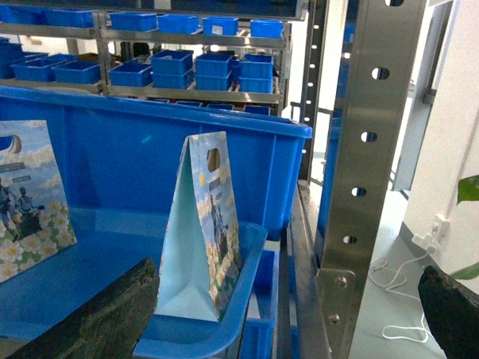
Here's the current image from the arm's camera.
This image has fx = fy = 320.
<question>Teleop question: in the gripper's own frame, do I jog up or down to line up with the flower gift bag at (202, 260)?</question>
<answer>The gripper should go down.</answer>
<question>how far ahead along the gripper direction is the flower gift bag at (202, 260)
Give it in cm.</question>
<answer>12.2cm more.</answer>
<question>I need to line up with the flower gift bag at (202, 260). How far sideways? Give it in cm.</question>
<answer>Roughly 6.0cm left.</answer>
